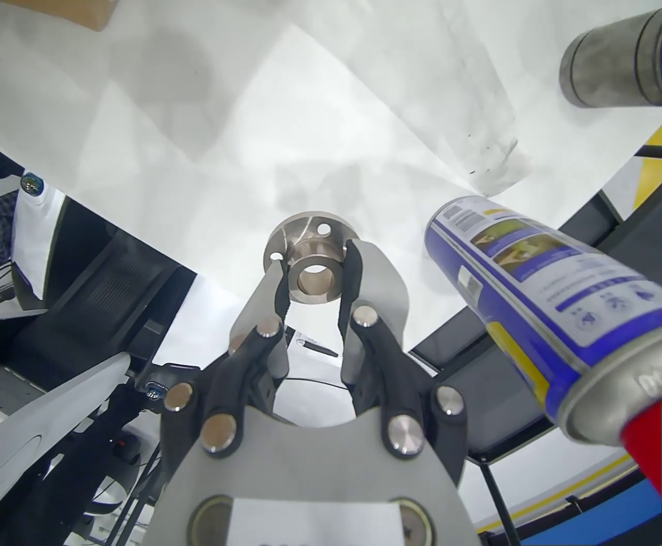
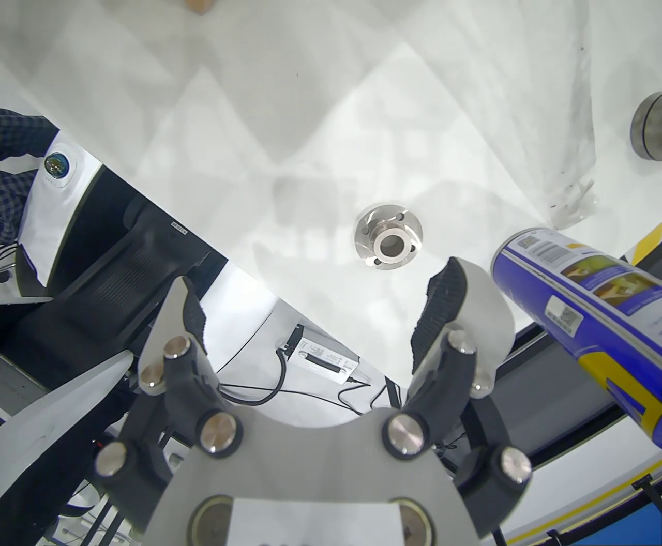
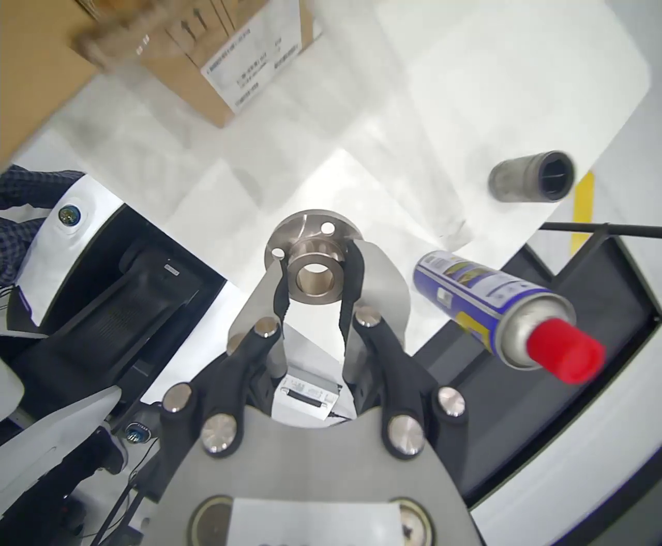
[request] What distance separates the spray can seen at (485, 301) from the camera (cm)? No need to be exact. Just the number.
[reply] 19
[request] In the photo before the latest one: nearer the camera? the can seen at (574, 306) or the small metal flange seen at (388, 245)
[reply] can
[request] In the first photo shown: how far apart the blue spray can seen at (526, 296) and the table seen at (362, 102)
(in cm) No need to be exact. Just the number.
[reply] 16
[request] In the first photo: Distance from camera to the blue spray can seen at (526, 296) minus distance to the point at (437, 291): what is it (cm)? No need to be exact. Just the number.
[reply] -13
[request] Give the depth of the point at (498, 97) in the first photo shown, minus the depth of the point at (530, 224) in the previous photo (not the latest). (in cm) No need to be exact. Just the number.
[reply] -3
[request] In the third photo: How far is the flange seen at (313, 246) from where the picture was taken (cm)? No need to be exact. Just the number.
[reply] 13
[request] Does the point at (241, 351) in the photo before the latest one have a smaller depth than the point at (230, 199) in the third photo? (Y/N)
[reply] N
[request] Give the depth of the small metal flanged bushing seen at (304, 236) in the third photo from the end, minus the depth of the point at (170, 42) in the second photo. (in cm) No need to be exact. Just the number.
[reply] -4
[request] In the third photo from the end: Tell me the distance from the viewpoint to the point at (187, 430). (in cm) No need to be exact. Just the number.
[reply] 6
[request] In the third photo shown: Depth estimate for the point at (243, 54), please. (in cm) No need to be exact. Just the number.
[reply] 20
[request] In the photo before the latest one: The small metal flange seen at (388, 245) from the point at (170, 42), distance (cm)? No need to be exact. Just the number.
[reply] 22
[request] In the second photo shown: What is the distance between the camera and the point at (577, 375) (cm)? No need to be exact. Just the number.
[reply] 50
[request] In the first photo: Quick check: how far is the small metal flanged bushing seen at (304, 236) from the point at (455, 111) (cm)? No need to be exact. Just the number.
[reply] 15
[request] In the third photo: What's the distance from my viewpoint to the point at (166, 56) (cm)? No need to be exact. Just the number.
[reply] 15
